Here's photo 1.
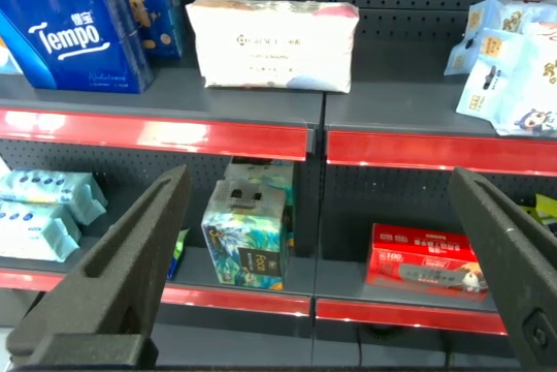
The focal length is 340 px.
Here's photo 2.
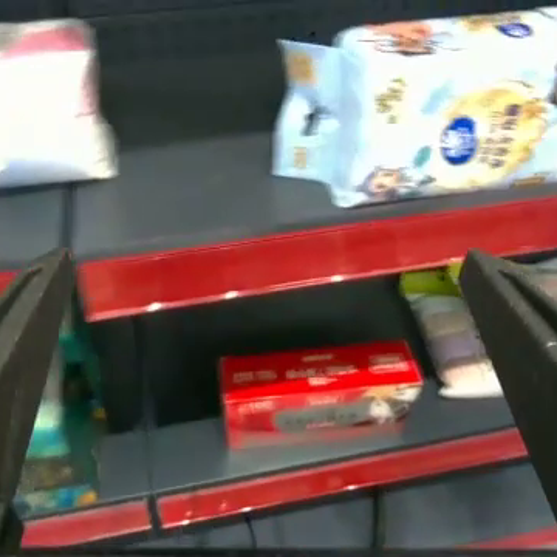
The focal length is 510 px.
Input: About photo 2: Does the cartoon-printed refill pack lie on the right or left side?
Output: right
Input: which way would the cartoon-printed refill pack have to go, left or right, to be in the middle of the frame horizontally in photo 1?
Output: left
